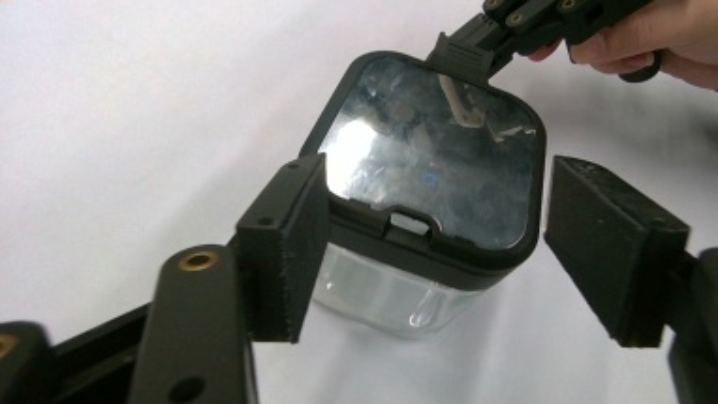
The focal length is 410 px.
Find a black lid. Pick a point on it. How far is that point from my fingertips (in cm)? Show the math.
Where the fingertips would meet: at (434, 185), depth ≈ 11.2 cm
Black lid: at (429, 139), depth ≈ 12.9 cm
Forward = object depth - fingertip depth = 12.9 - 11.2 = 1.7 cm
Right of the fingertips ≈ 0.0 cm
Down from the fingertips ≈ -1.4 cm
Straight-line distance = sqrt(forward^2 + right^2 + down^2) = sqrt(1.7^2 + 0.0^2 + (-1.4)^2) = 2.2 cm
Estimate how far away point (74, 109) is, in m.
0.210
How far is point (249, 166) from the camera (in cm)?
21.1
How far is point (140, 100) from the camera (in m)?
0.222
